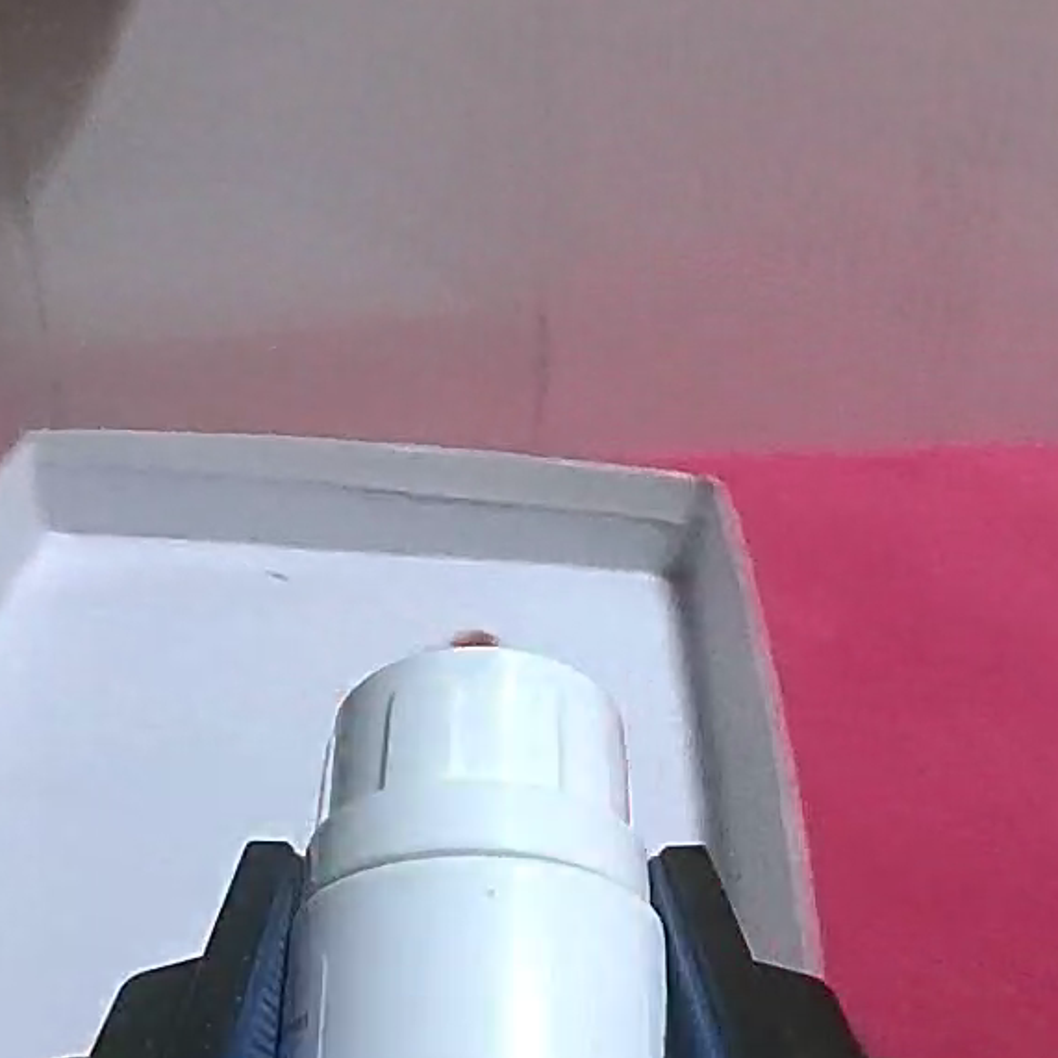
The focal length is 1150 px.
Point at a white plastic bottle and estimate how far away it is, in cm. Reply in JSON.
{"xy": [478, 971], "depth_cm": 8.7}
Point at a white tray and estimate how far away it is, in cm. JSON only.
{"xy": [97, 695], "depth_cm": 34.6}
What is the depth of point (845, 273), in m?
0.44
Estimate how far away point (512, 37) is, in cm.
37.3
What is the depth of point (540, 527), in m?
0.41
